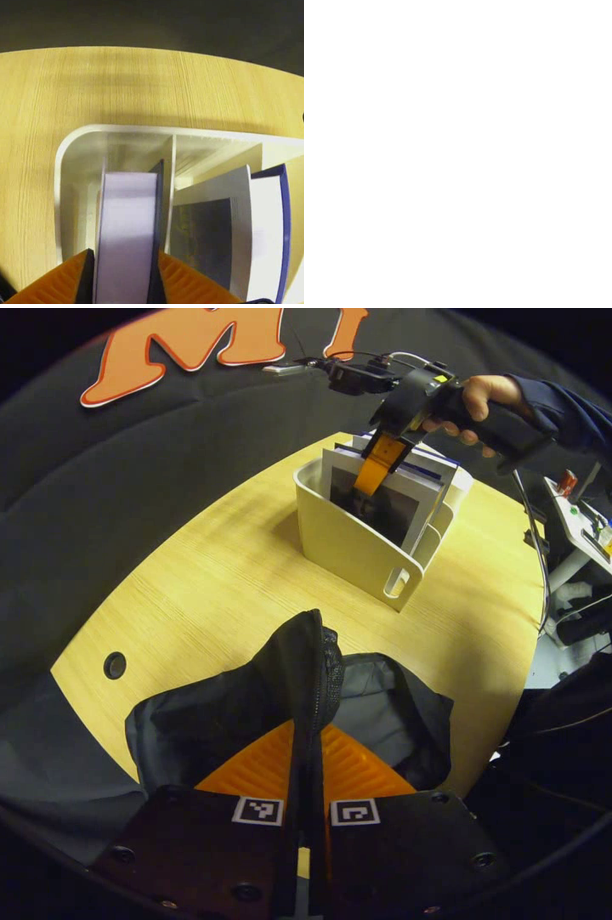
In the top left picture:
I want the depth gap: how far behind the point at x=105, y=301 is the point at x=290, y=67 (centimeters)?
about 31 centimetres
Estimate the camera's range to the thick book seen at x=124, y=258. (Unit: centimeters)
about 12 centimetres
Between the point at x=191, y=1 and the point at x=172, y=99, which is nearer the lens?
the point at x=191, y=1
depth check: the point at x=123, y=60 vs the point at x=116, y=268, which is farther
the point at x=123, y=60
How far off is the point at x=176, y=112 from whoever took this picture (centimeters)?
about 36 centimetres
